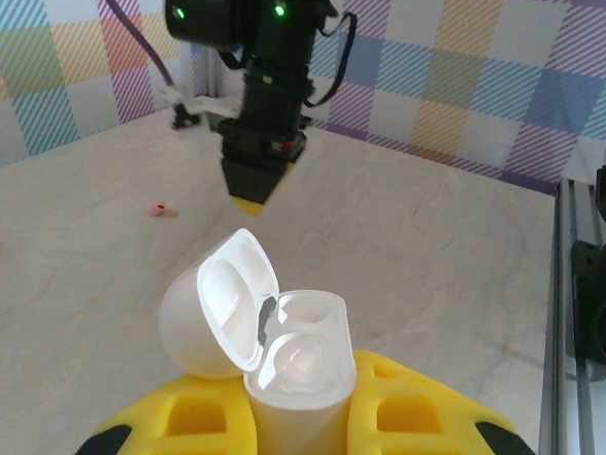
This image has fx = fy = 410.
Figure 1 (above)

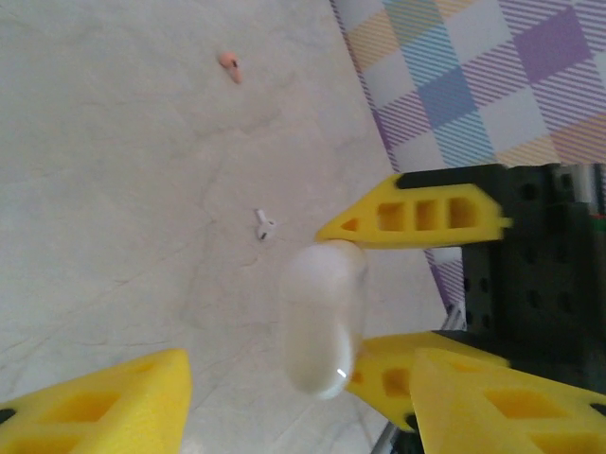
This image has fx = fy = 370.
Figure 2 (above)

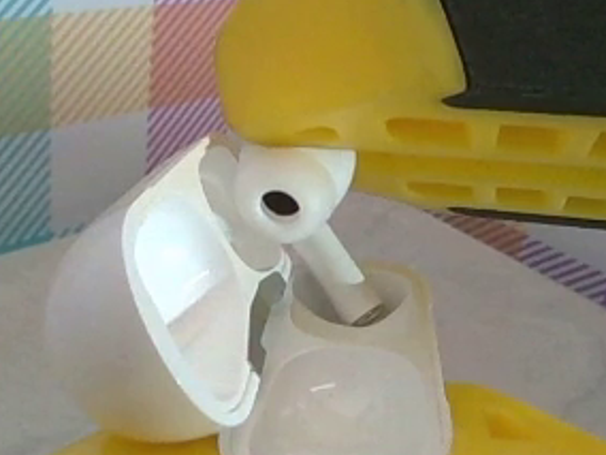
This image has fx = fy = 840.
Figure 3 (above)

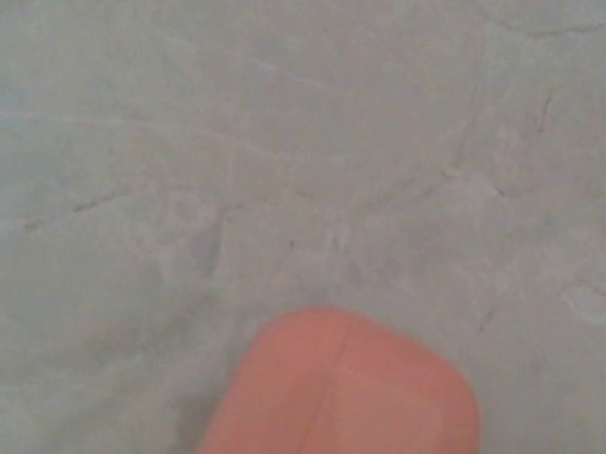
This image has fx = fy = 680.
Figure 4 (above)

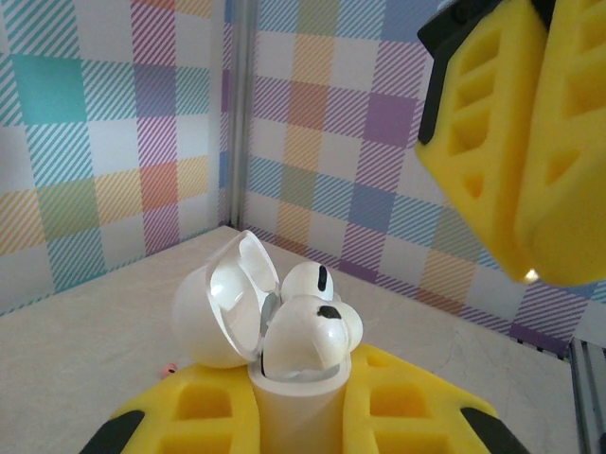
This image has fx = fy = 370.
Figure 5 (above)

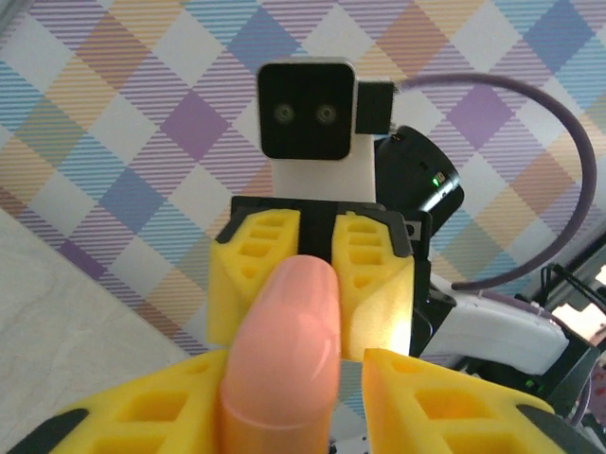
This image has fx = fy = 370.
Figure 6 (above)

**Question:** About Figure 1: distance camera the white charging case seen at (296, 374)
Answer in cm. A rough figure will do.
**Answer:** 8cm

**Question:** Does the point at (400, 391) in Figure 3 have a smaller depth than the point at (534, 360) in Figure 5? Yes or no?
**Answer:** Yes

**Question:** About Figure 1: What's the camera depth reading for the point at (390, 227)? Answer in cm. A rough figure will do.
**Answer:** 52cm

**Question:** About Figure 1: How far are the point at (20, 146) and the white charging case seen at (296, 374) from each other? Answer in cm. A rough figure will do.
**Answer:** 69cm

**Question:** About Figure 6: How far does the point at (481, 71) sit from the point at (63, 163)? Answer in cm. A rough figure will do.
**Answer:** 74cm

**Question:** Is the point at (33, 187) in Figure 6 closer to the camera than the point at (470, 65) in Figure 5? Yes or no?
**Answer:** No

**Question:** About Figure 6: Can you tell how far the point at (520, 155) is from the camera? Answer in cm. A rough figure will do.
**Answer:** 67cm

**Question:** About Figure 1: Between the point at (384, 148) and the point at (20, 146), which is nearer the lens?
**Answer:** The point at (20, 146)

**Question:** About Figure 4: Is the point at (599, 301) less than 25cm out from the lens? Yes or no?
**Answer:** Yes

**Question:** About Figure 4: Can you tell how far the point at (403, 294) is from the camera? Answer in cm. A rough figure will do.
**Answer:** 13cm

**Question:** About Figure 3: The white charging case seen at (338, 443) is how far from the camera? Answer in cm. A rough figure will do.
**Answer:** 8cm

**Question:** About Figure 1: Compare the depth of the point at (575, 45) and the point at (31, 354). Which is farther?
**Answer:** The point at (575, 45)

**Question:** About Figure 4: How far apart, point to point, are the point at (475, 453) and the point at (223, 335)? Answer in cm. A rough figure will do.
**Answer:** 5cm

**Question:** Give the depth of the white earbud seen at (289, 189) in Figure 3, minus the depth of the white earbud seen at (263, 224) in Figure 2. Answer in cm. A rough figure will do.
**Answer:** -26cm

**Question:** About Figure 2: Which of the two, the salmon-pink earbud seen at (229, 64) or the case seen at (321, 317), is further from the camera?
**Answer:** The salmon-pink earbud

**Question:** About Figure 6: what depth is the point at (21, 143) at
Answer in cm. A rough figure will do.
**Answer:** 64cm

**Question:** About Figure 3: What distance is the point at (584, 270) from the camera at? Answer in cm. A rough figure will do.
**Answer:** 75cm

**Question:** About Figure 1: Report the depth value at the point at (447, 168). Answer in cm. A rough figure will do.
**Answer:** 68cm

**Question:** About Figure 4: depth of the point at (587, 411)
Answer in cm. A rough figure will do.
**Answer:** 13cm

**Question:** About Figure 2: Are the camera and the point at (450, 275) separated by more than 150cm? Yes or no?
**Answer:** No

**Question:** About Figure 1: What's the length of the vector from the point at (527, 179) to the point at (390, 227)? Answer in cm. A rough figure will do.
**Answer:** 36cm

